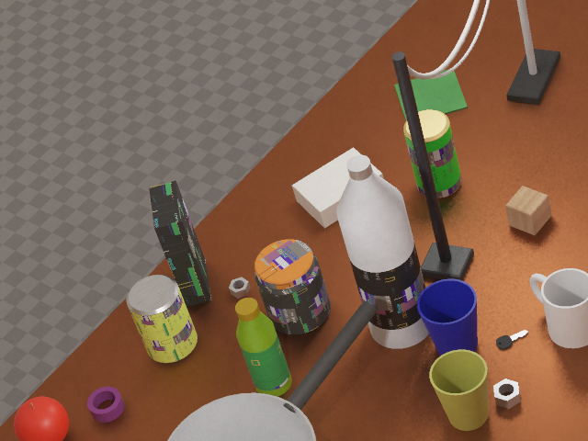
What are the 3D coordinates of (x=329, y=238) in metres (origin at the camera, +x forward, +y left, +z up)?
(2.691, -0.051, -0.026)

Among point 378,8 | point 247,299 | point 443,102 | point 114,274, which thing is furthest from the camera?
point 378,8

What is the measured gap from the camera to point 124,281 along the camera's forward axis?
4034 mm

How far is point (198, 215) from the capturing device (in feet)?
13.543

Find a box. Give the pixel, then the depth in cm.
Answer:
(179,243), 256.8 cm

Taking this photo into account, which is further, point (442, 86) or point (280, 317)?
point (442, 86)

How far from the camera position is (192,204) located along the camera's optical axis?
4.157 metres

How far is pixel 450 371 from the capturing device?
2.395 meters

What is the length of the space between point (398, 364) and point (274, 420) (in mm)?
207

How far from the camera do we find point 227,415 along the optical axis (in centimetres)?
239.2

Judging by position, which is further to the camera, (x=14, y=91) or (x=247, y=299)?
(x=14, y=91)

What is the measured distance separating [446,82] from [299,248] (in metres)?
0.474

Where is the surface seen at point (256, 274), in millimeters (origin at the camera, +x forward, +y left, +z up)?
(2521, 50, -73)

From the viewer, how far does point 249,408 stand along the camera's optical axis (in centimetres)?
238.5

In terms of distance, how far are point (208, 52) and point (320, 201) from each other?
1.875 metres

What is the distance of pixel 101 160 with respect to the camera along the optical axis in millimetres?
4328

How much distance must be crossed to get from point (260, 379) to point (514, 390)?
33.9cm

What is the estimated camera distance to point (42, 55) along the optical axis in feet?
15.261
